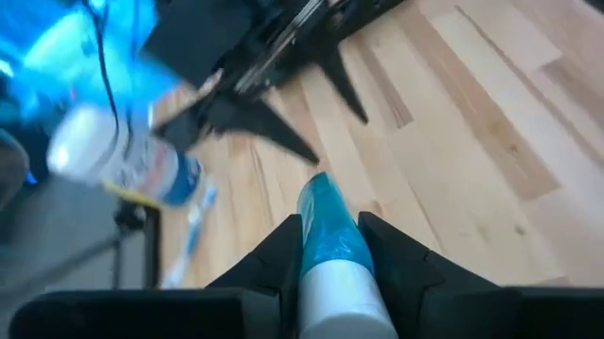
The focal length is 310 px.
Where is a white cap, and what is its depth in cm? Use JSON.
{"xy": [343, 312], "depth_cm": 6.0}
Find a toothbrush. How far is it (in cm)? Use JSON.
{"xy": [195, 217], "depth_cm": 53.6}
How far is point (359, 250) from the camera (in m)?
0.08
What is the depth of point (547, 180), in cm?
31.3
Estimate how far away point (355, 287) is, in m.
0.07
